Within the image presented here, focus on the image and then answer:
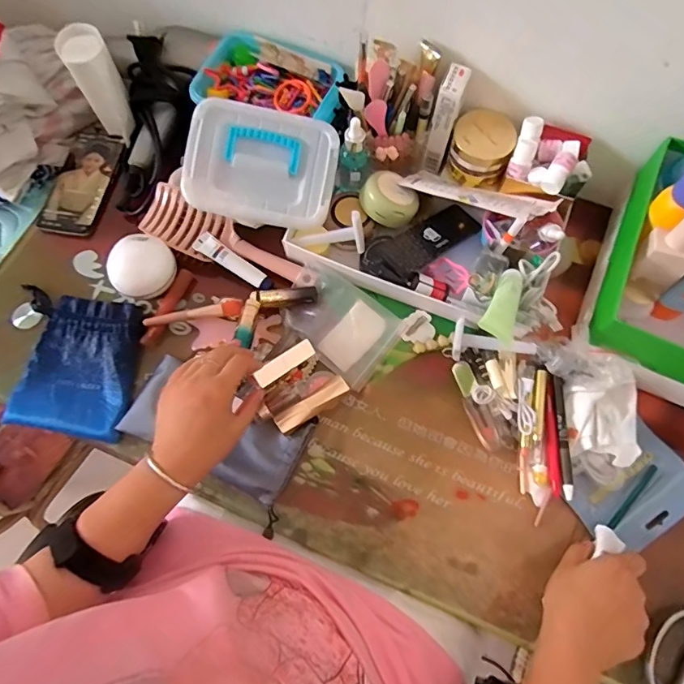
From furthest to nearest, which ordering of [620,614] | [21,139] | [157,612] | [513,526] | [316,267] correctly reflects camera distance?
1. [21,139]
2. [316,267]
3. [513,526]
4. [620,614]
5. [157,612]

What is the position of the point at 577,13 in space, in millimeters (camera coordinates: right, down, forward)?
(241, -336, 476)

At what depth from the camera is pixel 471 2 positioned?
472mm

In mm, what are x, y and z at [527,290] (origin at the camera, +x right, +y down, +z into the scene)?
(192, -53, 483)

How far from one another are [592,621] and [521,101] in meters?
0.537

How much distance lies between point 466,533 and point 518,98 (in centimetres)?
49.6

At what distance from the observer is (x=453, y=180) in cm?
59.9

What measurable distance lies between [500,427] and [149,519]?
1.172ft

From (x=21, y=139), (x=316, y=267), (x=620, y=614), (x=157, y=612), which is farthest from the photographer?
(x=21, y=139)

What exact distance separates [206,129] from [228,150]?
3.2 cm

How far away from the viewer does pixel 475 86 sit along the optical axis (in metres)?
0.554

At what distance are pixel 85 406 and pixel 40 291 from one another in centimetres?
16.3

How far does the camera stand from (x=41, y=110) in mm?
635

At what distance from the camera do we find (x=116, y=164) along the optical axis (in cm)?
62.4

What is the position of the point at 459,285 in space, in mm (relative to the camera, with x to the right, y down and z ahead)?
(138, -66, 547)

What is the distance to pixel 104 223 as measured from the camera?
0.614 metres

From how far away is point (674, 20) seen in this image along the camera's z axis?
469 mm

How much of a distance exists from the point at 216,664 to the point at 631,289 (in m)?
0.509

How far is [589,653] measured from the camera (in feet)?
1.177

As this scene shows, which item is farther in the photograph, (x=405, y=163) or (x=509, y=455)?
(x=405, y=163)

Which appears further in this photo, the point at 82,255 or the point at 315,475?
the point at 82,255

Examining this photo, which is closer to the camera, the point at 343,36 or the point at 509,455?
the point at 509,455

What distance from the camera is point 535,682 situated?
0.361 meters
